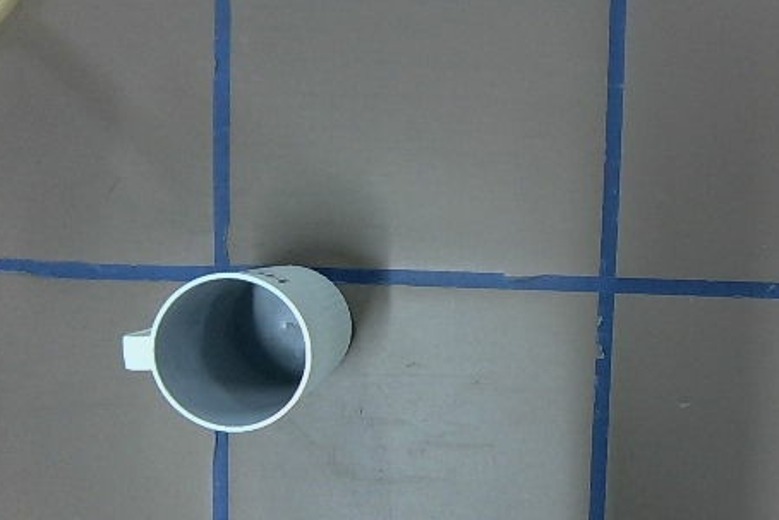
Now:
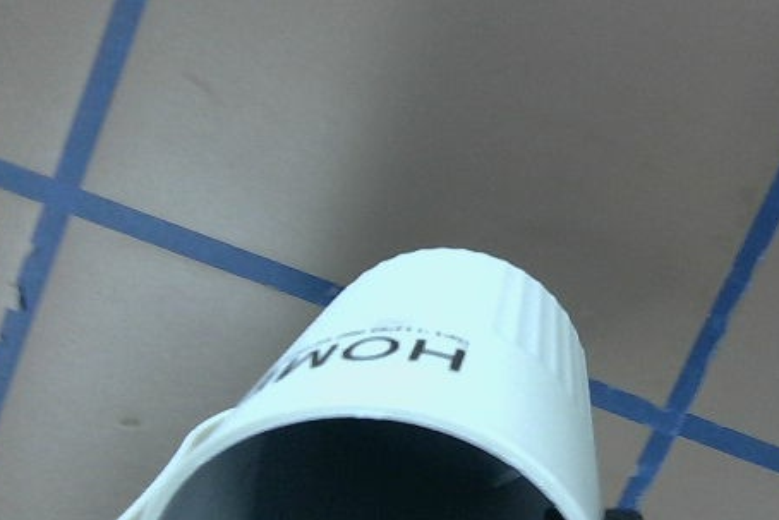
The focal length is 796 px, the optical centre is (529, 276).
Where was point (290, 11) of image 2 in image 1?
[701, 140]
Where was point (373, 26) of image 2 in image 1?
[748, 132]
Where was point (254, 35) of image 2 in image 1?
[686, 160]
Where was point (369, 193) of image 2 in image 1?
[774, 224]
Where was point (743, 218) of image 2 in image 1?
out of view
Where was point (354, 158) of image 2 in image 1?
[760, 207]
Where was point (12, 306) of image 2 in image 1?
[597, 356]
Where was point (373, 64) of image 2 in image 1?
[754, 152]
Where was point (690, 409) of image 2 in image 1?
out of view
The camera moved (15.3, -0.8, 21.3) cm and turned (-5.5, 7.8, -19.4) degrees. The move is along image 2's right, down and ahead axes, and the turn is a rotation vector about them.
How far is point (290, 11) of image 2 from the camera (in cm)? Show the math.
In image 1: (701, 140)
Lens distortion: small
With the camera's turn undone = (701, 140) rotated by (5.5, -7.8, 19.4) degrees = (642, 112)
Shift in x = 642 - 290 = 352 px
Pixels from centre = 642 - 529 = 113 px
Depth = (focal length * move right - pixels from centre * move ahead) / shift = (796 * 15.3 - 113 * 21.3) / 352 = (12178.8 - 2406.9) / 352 = 9771.9 / 352 = 27.8 cm
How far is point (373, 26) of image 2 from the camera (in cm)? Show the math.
In image 1: (748, 132)
Lens distortion: small
With the camera's turn undone = (748, 132) rotated by (5.5, -7.8, 19.4) degrees = (687, 121)
Shift in x = 687 - 373 = 314 px
Pixels from centre = 687 - 529 = 158 px
Depth = (focal length * move right - pixels from centre * move ahead) / shift = (796 * 15.3 - 158 * 21.3) / 314 = (12178.8 - 3365.4) / 314 = 8813.4 / 314 = 28.1 cm
